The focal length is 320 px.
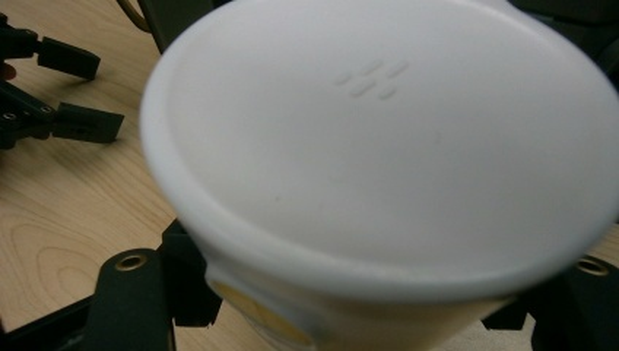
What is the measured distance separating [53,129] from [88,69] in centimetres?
10.4

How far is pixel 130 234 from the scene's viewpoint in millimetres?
155

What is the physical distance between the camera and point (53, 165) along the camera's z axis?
0.623 feet

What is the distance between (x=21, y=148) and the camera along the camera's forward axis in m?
0.199

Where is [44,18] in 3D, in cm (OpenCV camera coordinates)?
(-28.8, -17.2, 34.4)

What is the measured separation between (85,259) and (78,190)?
0.046m

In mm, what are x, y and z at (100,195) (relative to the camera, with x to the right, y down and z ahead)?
(-115, 10, 173)

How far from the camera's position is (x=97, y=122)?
0.188 meters

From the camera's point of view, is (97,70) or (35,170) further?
(97,70)

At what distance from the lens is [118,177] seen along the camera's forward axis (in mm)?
179

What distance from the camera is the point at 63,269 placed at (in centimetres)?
15.0

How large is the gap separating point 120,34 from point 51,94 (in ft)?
0.322

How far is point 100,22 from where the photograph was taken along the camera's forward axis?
1.093ft

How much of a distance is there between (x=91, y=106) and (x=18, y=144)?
58mm

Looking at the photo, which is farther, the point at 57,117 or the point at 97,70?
the point at 97,70

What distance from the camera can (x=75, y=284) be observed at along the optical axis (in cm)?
14.5

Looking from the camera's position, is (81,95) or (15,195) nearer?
(15,195)

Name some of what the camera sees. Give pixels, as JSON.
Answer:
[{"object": "white cap", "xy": [380, 146]}]
